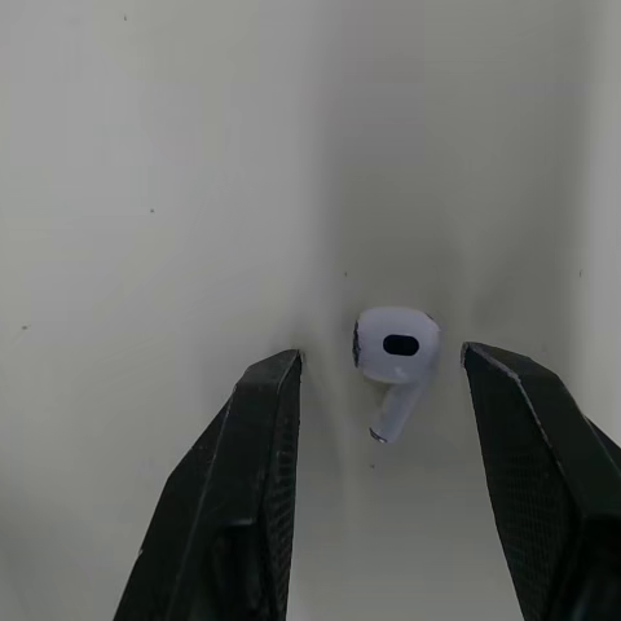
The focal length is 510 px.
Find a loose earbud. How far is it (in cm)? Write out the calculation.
Location: (392, 369)
Opposite edges: (364, 374), (434, 374)
Size in pixels = 434 - 364 = 70 px
Physical size ≈ 1.4 cm
Depth = focal length · physical size / size in pixels = 510 · 1.4 / 70 = 10.2 cm
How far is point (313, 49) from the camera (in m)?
0.08
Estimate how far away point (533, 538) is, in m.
0.07
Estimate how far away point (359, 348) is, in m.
0.10
